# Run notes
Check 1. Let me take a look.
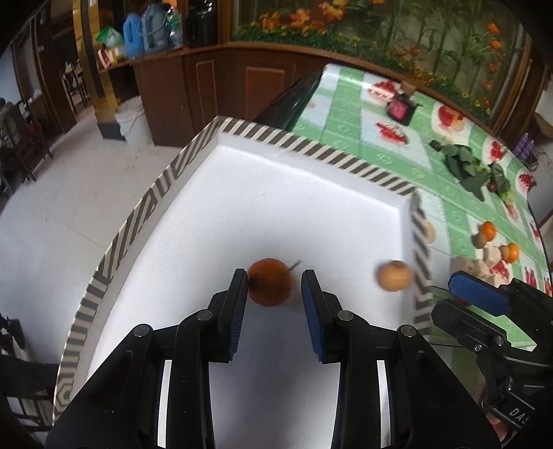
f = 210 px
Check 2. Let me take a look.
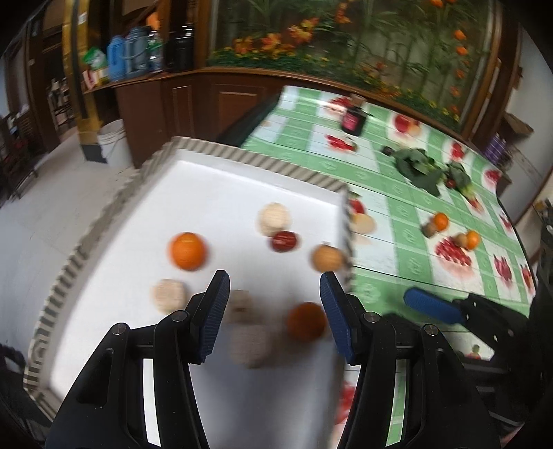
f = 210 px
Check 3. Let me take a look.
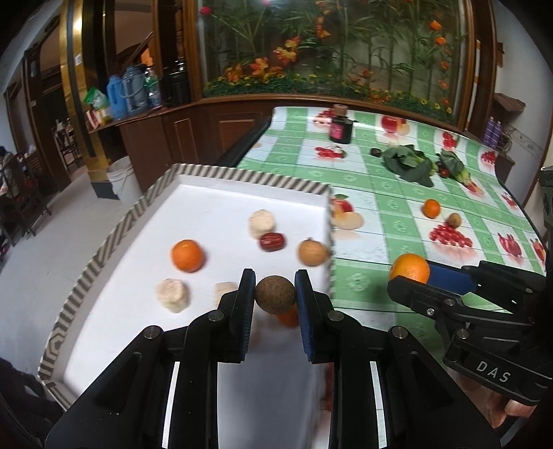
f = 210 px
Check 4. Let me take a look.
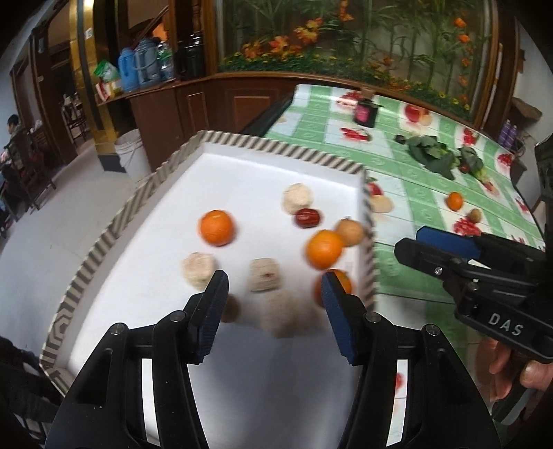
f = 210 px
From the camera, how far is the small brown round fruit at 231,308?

0.153 m

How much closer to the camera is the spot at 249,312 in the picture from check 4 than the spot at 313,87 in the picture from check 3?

0.908 m

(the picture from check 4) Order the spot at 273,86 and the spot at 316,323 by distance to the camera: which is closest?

the spot at 316,323

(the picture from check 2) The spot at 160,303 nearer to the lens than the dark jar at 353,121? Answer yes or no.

yes

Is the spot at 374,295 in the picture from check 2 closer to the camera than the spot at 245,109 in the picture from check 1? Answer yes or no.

yes

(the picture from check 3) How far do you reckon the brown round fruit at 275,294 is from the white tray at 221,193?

0.211 m

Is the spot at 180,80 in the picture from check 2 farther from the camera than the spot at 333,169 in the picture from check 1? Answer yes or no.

yes

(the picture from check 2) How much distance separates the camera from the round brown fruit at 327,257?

0.181 m

